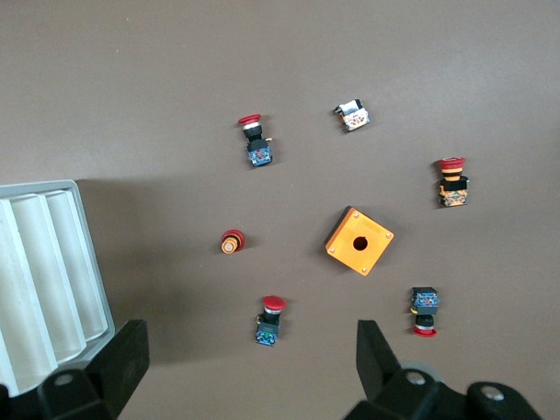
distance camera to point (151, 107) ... 0.574 meters
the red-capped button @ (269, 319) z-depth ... 0.593 meters
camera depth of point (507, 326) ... 0.606 meters
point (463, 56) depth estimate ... 0.546 meters
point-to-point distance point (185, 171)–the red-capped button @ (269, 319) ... 0.282 meters
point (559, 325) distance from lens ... 0.603 meters
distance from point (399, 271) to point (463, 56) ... 0.356 meters
